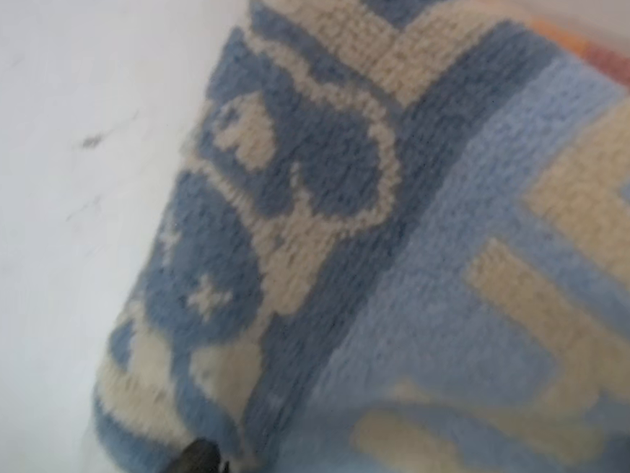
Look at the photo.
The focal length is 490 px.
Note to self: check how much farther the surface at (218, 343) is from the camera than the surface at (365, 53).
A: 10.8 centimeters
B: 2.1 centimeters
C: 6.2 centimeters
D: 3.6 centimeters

B

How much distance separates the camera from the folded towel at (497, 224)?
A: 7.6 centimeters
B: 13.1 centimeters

A

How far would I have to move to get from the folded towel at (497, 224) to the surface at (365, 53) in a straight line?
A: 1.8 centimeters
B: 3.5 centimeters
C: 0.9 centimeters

B

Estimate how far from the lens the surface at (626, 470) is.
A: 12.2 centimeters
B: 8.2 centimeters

B

